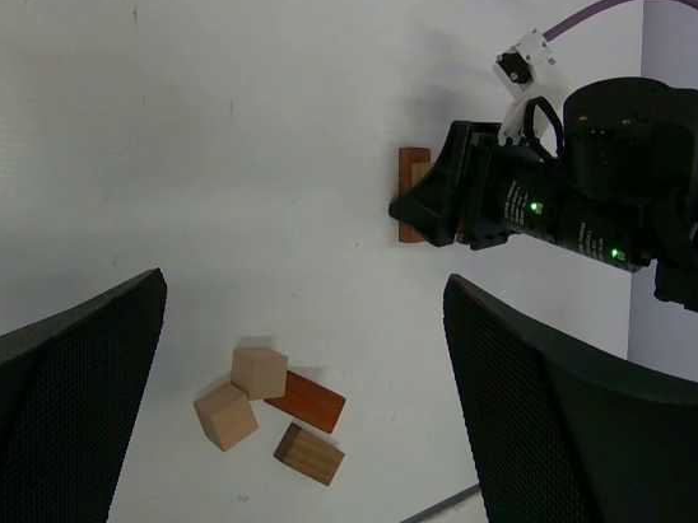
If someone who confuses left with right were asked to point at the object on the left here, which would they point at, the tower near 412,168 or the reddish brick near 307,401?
the tower
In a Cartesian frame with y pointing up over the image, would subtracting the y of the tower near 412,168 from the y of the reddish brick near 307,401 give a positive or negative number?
negative
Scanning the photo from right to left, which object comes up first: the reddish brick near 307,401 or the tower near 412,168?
the tower
